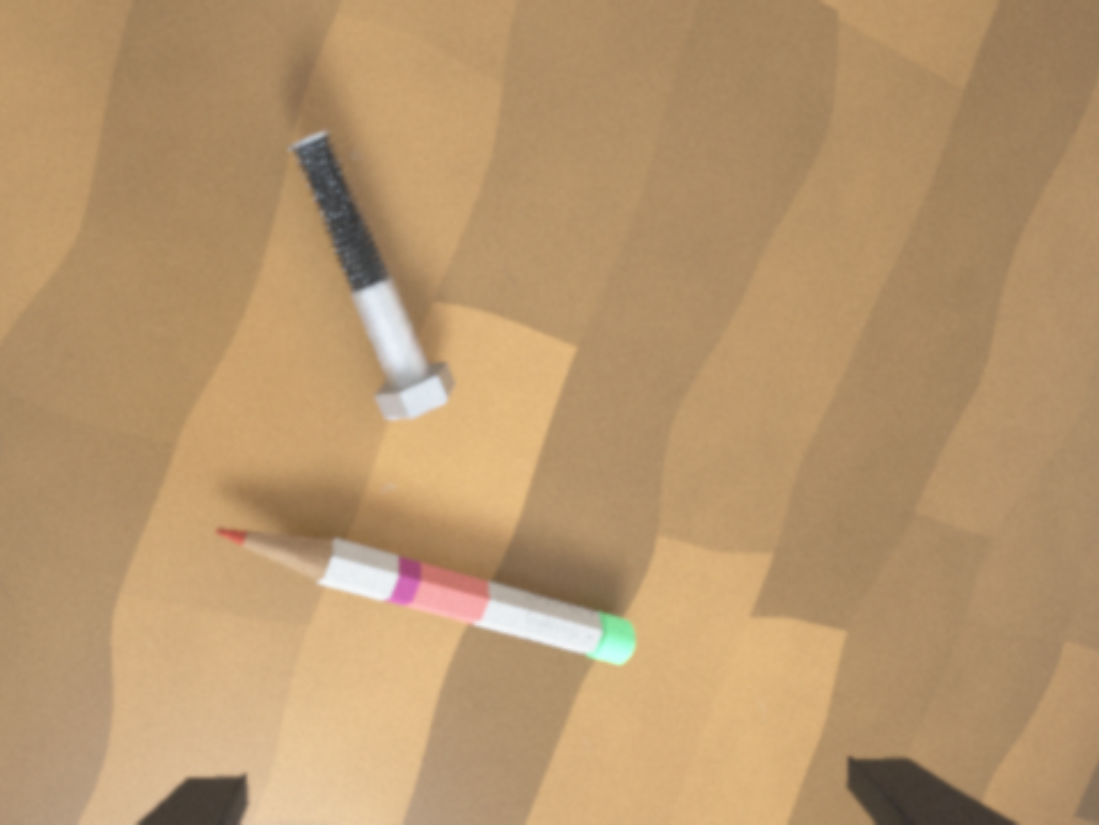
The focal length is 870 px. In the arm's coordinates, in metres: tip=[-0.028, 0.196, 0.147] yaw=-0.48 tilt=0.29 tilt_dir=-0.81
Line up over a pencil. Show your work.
Pencil: pixel (445, 592)
Spot straight below the gripper: (441, 605)
Offset right in the image ≈ 0.001 m
Offset up in the image ≈ 0.003 m
Image right, in the arm's axes = (cos(yaw), sin(yaw)) = (cos(-0.48), sin(-0.48)) = (0.887, -0.462)
Image up, in the arm's axes = (-sin(yaw), cos(yaw)) = (0.462, 0.887)
Move = offset right × image right + offset up × image up = 0.001 × (0.887, -0.462) + 0.003 × (0.462, 0.887) = (0.002, 0.002) m
New position = tip + move = (-0.028, 0.196) + (0.002, 0.002) = (-0.026, 0.198) m
Length of the move = √(0.002² + 0.002²) = 0.003 m
Lined up already (within 0.02 m)? 0.003 < 0.02, so yes
